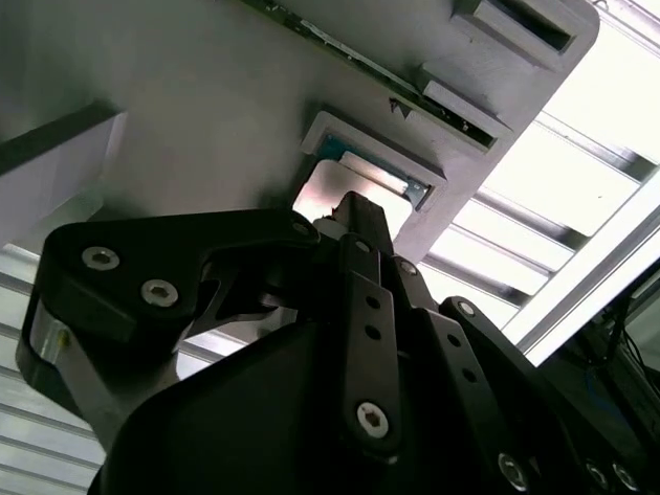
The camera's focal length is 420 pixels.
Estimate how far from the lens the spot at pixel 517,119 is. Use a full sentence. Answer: The depth of the spot at pixel 517,119 is 16.0 centimeters.
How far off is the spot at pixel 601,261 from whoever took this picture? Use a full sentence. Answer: Looking through the camera, the spot at pixel 601,261 is about 20.1 centimeters away.
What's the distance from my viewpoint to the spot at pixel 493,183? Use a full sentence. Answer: By my estimate, the spot at pixel 493,183 is 18.2 centimeters from the camera.
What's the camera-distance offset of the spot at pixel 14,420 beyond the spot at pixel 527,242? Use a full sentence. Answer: Behind the spot at pixel 527,242, at a greater camera distance, sits the spot at pixel 14,420, by 9.3 centimeters.
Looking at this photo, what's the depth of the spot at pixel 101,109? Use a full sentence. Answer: The camera is separated from the spot at pixel 101,109 by 16.2 centimeters.
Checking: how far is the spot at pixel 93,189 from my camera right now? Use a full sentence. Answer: Seen from the camera, the spot at pixel 93,189 lies at a depth of 18.5 centimeters.
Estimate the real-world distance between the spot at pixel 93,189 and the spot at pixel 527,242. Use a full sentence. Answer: The spot at pixel 93,189 and the spot at pixel 527,242 are 20.2 centimeters apart.
